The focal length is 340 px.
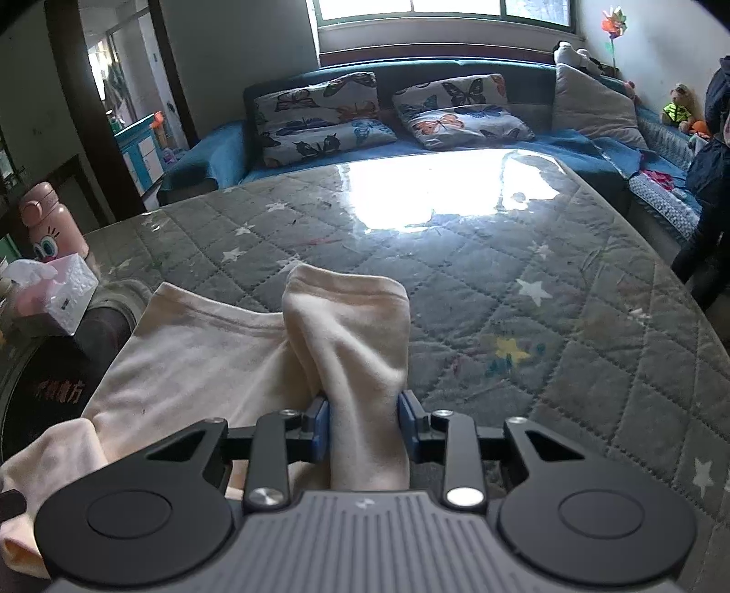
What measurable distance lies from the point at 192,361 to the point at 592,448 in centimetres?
25.6

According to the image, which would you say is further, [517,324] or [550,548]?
[517,324]

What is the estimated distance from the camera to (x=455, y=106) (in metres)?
1.386

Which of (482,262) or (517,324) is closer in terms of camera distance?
(517,324)

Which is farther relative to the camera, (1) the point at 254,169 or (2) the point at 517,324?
(1) the point at 254,169

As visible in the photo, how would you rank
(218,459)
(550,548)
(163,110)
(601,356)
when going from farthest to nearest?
1. (163,110)
2. (601,356)
3. (218,459)
4. (550,548)

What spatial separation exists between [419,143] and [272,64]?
933mm

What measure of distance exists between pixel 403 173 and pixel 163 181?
1.075 metres

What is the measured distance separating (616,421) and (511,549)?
161mm

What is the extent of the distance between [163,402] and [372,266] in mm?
186

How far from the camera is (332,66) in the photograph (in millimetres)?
1465

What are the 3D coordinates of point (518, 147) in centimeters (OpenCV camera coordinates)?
(65.8, -73.4, 123.4)

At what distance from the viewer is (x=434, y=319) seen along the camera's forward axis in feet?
0.719

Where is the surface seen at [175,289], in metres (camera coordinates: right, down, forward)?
(-0.165, -0.023, 0.259)

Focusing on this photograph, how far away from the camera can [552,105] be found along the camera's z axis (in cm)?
142.1

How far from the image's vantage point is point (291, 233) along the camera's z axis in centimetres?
31.9

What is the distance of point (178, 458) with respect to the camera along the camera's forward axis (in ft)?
0.231

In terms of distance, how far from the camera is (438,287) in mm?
240

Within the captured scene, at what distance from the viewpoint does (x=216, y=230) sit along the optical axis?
354mm

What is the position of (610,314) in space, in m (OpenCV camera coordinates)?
(0.175, -0.001, 0.197)

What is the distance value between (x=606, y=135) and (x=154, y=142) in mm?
3714

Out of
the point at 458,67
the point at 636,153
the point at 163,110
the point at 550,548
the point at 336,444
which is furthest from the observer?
the point at 163,110

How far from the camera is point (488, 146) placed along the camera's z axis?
4.219ft
